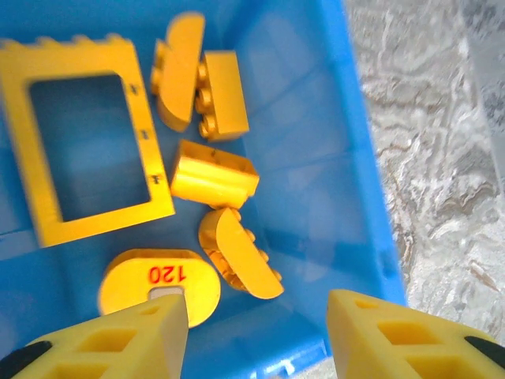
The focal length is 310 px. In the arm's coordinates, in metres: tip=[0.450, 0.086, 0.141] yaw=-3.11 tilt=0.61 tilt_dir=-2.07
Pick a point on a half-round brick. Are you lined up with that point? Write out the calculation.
Half-round brick: pixel (240, 257)
Where the gripper would land if lowered straight down: (206, 264)
Error right in the image ≈ 0.020 m
Error up in the image ≈ 0.002 m
Image right, in the arm's axes = (cos(yaw), sin(yaw)) = (cos(-3.11), sin(-3.11)) = (-1.000, -0.032)
Image up, in the arm's axes = (-sin(yaw), cos(yaw)) = (0.032, -1.000)
Move = error right × image right + error up × image up = 0.020 × (-1.000, -0.032) + 0.002 × (0.032, -1.000) = (-0.020, -0.003) m
New position = tip + move = (0.450, 0.086) + (-0.020, -0.003) = (0.430, 0.083) m
Distance to move = √((-0.020)² + (-0.003)²) = 0.02022 m
Lined up (within 0.02 m)? 0.02022 ≥ 0.02, so no
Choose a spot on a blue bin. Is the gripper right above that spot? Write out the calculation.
Blue bin: pixel (354, 158)
Where the gripper would land if lowered straight down: (206, 264)
Error right in the image ≈ 0.043 m
Error up in the image ≈ 0.048 m
Image right, in the arm's axes = (cos(yaw), sin(yaw)) = (cos(-3.11), sin(-3.11)) = (-1.000, -0.032)
Image up, in the arm's axes = (-sin(yaw), cos(yaw)) = (0.032, -1.000)
Move = error right × image right + error up × image up = 0.043 × (-1.000, -0.032) + 0.048 × (0.032, -1.000) = (-0.041, -0.049) m
New position = tip + move = (0.450, 0.086) + (-0.041, -0.049) = (0.409, 0.037) m
Distance to move = √((-0.041)² + (-0.049)²) = 0.064 m
Lined up (within 0.02 m)? 0.064 ≥ 0.02, so no
